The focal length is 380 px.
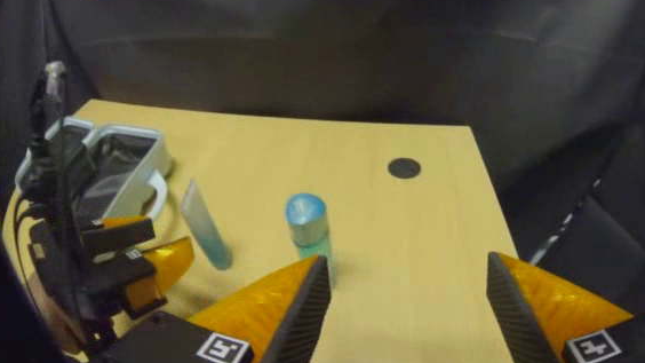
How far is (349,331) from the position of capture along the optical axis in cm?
38.4

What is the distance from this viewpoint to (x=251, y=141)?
0.695 m

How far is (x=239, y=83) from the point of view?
72.5 centimetres

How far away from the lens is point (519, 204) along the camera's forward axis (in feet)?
2.610

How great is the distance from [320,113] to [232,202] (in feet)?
0.955

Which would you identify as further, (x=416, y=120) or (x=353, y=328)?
(x=416, y=120)

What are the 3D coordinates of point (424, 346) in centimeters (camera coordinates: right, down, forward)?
(9.5, 21.4, 35.3)

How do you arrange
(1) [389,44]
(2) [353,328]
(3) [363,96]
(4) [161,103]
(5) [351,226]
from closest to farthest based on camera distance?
(2) [353,328]
(5) [351,226]
(1) [389,44]
(3) [363,96]
(4) [161,103]

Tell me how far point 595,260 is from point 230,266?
33.89 inches

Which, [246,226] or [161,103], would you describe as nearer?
[246,226]

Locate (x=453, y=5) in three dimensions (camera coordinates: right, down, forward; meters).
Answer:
(0.214, -0.335, 0.508)

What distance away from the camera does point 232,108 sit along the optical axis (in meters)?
0.778

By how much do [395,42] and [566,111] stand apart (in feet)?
1.285

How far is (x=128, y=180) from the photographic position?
0.517m

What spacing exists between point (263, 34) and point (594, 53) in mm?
649

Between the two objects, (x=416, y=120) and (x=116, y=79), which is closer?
(x=416, y=120)

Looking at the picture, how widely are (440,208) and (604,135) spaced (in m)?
0.474

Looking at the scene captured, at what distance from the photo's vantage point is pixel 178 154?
68.3 cm

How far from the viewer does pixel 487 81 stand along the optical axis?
1.949 feet

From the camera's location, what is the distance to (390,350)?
1.169 ft

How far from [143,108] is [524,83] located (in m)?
0.900

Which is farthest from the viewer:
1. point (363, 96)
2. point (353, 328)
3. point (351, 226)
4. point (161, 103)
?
point (161, 103)

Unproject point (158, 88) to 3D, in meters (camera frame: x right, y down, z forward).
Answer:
(-0.418, -0.225, 0.802)
